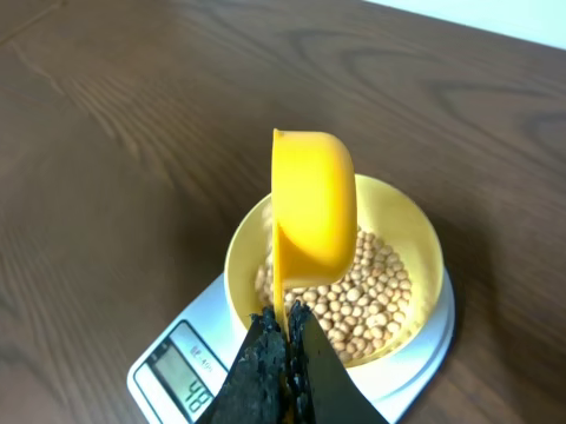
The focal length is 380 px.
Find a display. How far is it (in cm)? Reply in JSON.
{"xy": [191, 396], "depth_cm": 25.2}
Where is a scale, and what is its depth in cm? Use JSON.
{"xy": [178, 371], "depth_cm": 26.2}
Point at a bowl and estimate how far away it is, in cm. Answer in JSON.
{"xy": [390, 217], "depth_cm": 23.3}
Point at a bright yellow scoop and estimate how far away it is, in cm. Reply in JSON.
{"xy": [315, 227], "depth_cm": 10.8}
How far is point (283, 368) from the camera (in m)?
0.073
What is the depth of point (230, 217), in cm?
34.8
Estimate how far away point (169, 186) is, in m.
0.389
